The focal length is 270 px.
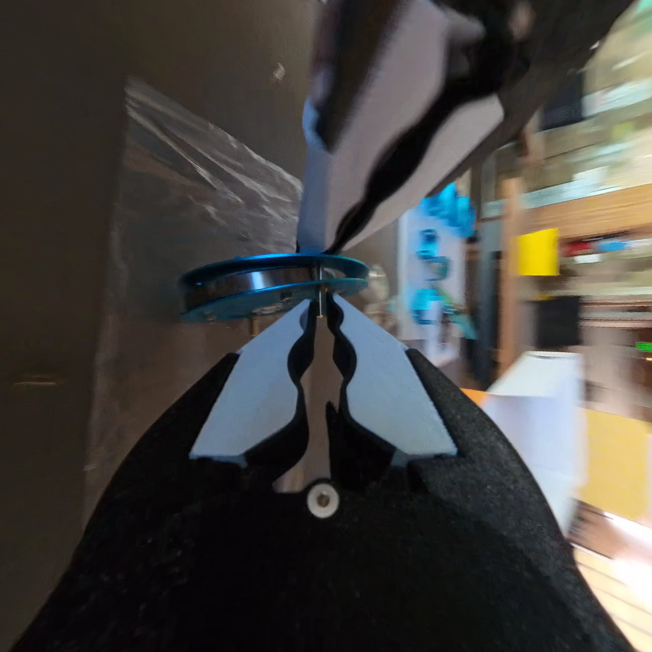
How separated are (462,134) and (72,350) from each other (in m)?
0.221

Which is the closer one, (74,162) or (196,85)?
(74,162)

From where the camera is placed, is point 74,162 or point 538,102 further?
point 74,162

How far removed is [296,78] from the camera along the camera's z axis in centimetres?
26.7

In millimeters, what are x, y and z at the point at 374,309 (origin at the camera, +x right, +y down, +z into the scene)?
(66, -23, 375)

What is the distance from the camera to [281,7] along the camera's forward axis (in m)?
0.252

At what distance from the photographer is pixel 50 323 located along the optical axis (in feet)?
0.487

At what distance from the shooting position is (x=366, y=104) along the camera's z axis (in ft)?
0.279

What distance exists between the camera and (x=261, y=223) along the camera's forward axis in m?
0.244

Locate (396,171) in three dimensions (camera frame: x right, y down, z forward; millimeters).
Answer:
(30, -66, 117)

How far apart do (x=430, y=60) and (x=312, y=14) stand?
316 mm

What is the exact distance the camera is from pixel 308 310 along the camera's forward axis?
4.67 inches

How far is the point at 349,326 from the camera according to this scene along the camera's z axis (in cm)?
10.7

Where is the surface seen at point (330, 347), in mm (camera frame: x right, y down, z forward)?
(5, 24, 313)

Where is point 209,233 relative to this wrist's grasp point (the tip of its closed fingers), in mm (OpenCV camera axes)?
(-88, -55, 57)

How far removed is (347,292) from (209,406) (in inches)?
4.60

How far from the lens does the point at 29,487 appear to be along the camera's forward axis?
14.5 centimetres

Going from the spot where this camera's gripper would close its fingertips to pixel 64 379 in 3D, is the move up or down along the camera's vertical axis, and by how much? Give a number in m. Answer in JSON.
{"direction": "down", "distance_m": 0.045}

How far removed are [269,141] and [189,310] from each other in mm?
190

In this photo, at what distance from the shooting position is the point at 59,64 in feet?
0.483

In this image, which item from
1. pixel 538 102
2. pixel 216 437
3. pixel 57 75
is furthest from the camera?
pixel 57 75

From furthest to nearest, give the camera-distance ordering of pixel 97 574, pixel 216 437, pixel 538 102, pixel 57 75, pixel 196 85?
pixel 196 85
pixel 57 75
pixel 538 102
pixel 216 437
pixel 97 574

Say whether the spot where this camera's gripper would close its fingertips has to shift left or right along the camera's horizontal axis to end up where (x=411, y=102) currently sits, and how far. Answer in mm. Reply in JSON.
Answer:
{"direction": "right", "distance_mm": 29}

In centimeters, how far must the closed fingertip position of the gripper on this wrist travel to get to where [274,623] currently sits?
12.8

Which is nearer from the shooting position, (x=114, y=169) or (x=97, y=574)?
(x=97, y=574)

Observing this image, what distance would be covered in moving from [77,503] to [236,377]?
16.4 centimetres
